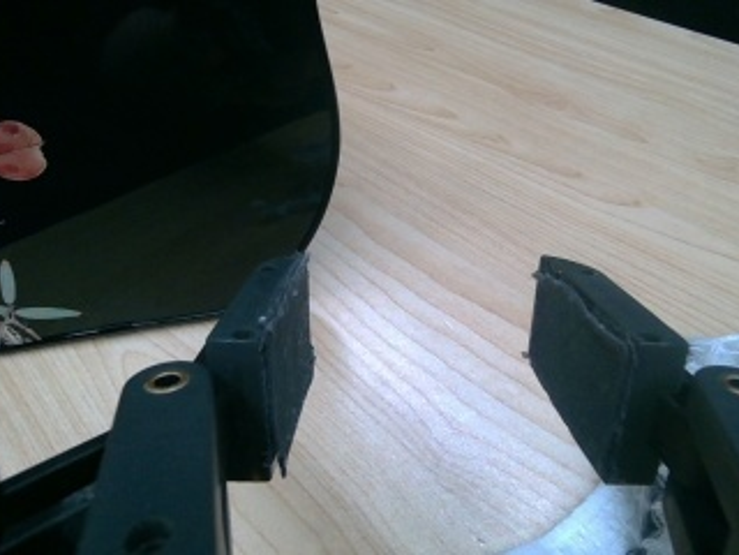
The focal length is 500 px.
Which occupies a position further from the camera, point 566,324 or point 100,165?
point 100,165

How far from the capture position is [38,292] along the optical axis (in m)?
0.183

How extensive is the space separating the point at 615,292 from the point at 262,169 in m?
0.116

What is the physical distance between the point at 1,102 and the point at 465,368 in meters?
0.169

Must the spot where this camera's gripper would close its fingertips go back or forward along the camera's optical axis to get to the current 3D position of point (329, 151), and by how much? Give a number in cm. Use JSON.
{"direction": "forward", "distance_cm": 5.3}

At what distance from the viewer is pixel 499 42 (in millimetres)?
370

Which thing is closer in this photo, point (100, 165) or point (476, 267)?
point (100, 165)

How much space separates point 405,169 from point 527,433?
152 millimetres

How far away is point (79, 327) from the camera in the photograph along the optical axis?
0.639 ft

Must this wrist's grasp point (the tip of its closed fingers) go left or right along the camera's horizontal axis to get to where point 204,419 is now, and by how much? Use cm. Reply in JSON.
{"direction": "left", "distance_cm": 3.2}

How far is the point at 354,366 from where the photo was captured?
7.46 inches

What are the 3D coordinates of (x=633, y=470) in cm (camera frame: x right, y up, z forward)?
(4.0, -3.0, 7.5)

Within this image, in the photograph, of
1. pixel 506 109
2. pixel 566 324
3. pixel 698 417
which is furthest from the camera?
pixel 506 109

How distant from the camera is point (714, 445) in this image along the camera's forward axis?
59 mm

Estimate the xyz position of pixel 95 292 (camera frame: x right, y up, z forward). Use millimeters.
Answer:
(-100, -6, 186)

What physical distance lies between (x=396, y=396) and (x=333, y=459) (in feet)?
0.103

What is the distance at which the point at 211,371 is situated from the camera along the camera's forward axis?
0.241 feet

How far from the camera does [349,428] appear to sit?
17.3cm

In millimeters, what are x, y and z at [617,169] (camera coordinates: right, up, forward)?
(136, 59, 270)

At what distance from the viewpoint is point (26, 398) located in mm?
181

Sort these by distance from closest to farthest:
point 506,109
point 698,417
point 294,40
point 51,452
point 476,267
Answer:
point 698,417, point 294,40, point 51,452, point 476,267, point 506,109

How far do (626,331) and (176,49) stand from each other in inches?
5.17

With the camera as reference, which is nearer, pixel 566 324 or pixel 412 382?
pixel 566 324

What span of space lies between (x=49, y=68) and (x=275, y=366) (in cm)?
11.7

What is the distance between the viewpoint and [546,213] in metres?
0.246

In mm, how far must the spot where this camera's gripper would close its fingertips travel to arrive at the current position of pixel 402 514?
79

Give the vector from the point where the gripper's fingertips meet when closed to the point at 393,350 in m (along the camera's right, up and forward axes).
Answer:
(-0.002, -0.022, 0.082)
